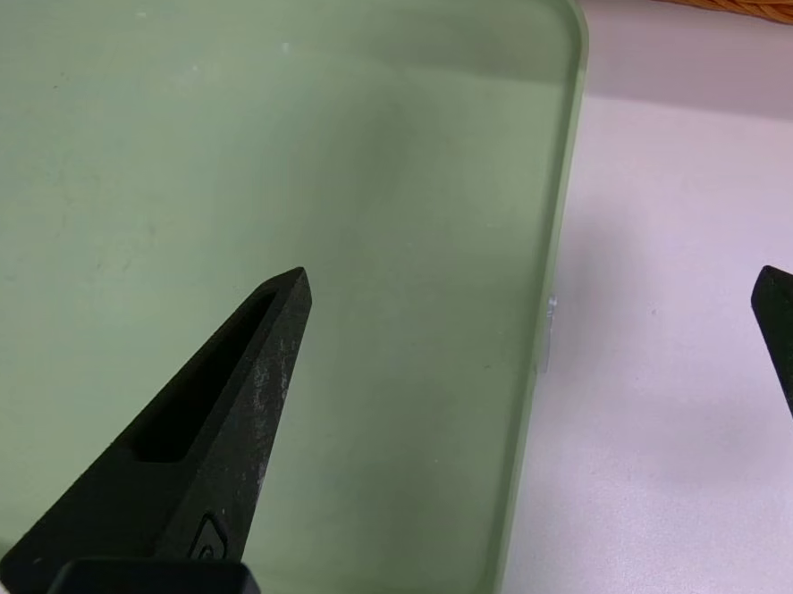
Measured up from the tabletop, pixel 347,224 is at 0.00 m.
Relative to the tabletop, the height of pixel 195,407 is 0.15 m.
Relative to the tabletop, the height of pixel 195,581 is 0.17 m.
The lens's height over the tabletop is 0.23 m.
